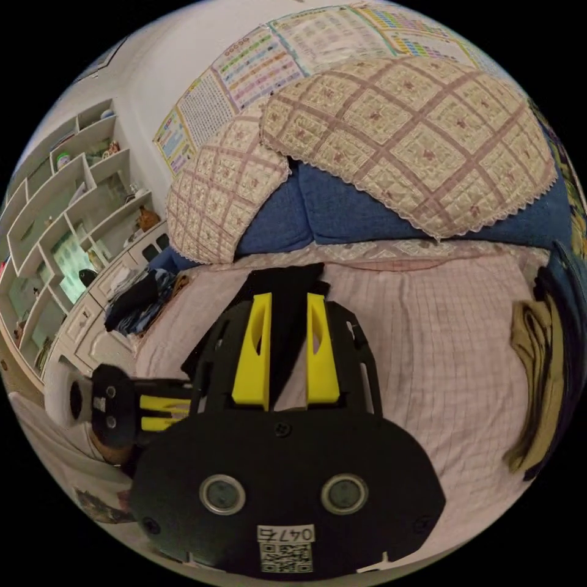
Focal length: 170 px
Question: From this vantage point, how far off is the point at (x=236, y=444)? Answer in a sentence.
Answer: That's 39 mm.

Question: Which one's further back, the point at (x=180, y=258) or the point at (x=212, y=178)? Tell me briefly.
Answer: the point at (x=180, y=258)

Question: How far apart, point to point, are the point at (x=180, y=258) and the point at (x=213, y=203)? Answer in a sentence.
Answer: It comes to 578 mm.

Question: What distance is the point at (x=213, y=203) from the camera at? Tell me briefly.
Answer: Maybe 679 mm.

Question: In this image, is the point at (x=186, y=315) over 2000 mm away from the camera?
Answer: No

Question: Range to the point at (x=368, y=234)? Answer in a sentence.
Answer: It's roughly 473 mm from the lens.

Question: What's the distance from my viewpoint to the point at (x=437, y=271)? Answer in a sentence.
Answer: The point at (x=437, y=271) sits about 317 mm away.

